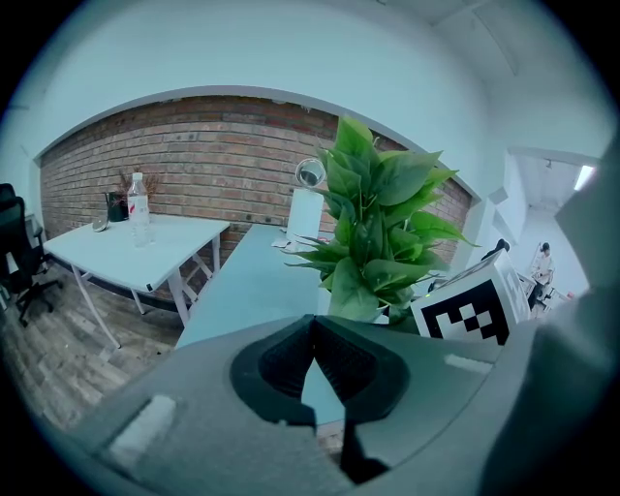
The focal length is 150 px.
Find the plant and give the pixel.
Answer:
(373, 228)

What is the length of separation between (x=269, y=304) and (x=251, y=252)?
0.227m

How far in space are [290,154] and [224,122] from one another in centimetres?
39.1

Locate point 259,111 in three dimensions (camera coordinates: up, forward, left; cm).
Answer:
(67.5, 56.8, 26.5)

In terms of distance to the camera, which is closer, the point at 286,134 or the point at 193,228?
the point at 193,228

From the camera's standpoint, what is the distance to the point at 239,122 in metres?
0.567

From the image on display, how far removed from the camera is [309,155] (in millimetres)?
703

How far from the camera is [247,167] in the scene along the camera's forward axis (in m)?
0.658

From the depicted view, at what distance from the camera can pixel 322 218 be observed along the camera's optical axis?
83.3 cm

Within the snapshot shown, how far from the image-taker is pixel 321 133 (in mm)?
671

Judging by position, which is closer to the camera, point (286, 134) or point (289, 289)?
point (289, 289)

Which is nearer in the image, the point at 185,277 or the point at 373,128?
the point at 185,277

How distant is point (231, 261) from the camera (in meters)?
0.358

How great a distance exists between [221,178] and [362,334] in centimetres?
85.0

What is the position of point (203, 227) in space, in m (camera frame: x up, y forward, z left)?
(0.078, 0.574, 0.487)

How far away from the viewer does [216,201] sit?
0.678 meters

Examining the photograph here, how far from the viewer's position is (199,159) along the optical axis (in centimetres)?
58.2

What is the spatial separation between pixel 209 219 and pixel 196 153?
36.2cm
